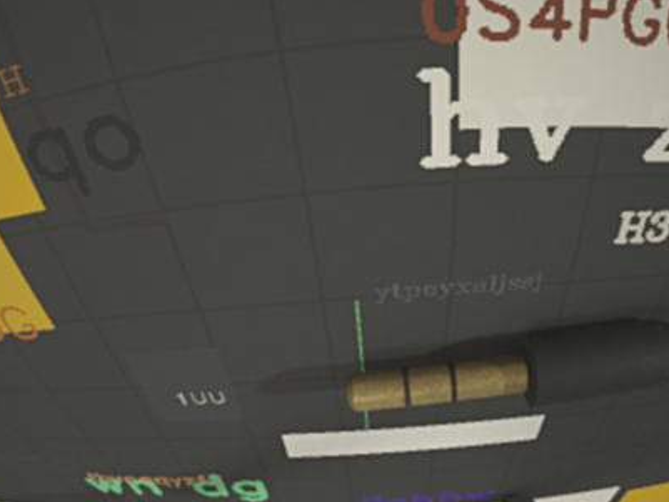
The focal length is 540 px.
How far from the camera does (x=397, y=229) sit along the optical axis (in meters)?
0.073

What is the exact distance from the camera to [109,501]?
5.16 inches

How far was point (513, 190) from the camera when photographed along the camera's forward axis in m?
0.069

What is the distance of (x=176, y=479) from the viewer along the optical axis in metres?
0.120

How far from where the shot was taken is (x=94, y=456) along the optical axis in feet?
0.374

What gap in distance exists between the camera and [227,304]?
0.082 m

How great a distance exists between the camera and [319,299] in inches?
3.20

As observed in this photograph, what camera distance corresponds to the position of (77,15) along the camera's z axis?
52 mm
